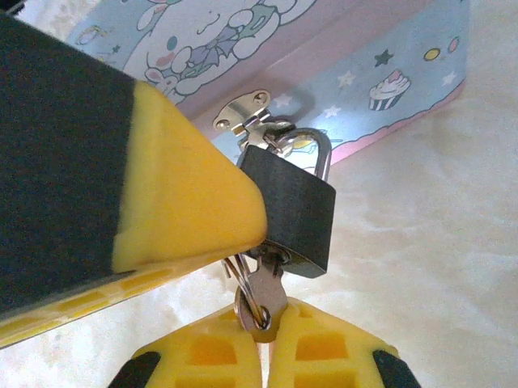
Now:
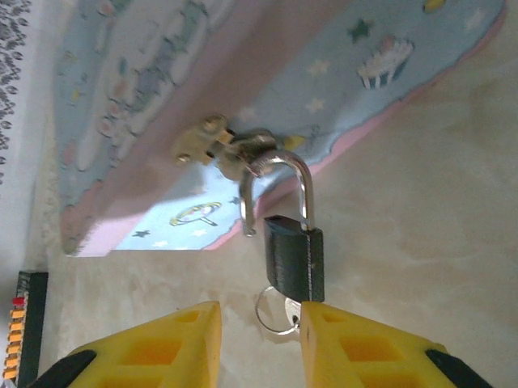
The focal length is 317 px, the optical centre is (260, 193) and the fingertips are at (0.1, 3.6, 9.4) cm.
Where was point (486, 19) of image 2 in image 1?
[455, 80]
